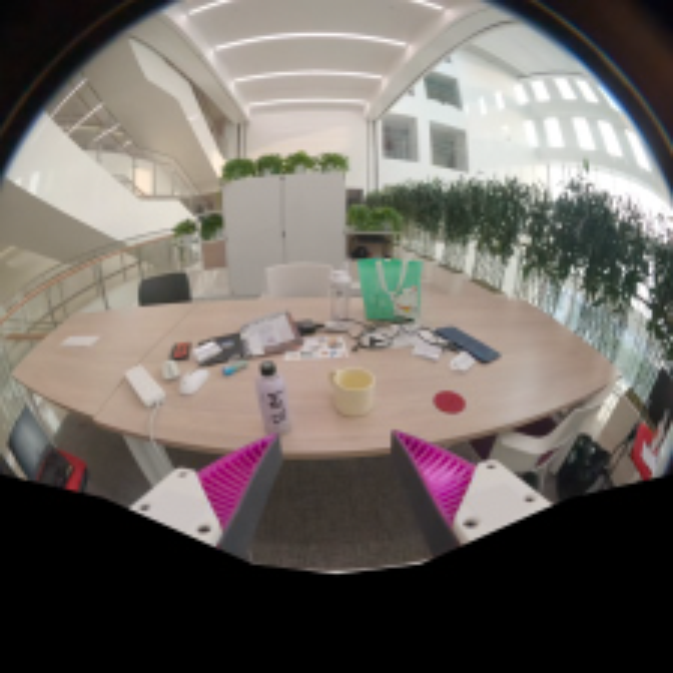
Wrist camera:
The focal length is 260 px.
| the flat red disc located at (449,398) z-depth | 25.7 in |
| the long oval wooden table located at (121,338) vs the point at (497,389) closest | The point at (497,389) |
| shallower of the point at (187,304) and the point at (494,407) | The point at (494,407) |
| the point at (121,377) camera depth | 26.3 in |
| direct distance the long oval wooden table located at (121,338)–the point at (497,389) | 61.2 in |
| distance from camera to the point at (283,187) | 111.7 in |
